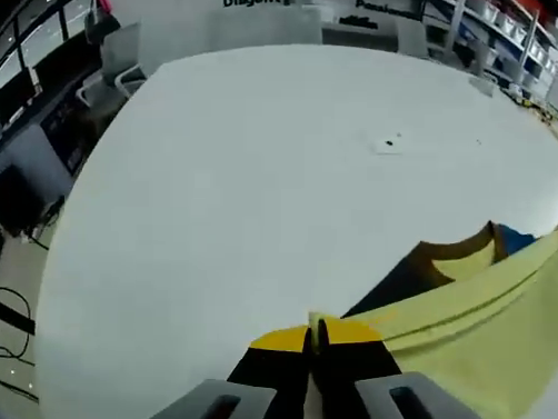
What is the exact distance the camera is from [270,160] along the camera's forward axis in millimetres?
268

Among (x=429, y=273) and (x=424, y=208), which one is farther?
(x=424, y=208)

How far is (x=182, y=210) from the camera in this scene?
0.746ft

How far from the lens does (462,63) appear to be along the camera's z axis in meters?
1.517

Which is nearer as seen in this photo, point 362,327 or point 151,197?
point 362,327

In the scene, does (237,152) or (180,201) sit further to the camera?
(237,152)

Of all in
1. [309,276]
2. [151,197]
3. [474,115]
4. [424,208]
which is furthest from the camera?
[474,115]

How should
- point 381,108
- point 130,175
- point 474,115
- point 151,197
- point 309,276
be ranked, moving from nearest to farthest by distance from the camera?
point 309,276, point 151,197, point 130,175, point 381,108, point 474,115

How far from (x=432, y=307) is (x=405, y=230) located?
0.087 metres

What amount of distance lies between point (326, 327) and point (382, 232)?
0.449ft

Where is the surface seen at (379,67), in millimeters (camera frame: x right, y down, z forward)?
(264, -394, 517)

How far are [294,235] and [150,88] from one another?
0.538m

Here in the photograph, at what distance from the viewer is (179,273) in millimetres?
185

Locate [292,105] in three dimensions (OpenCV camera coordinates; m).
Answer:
(0.020, -0.167, 0.352)

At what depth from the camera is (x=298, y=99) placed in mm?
365

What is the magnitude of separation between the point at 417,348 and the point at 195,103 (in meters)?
0.455

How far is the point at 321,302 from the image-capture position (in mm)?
167

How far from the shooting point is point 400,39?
4.246ft

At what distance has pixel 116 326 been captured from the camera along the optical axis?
0.153 m

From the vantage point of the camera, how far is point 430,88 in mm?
453

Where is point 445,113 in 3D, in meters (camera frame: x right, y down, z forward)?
(0.333, -0.201, 0.364)

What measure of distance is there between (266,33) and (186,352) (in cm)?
96.8

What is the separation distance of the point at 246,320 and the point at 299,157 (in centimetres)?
18.6
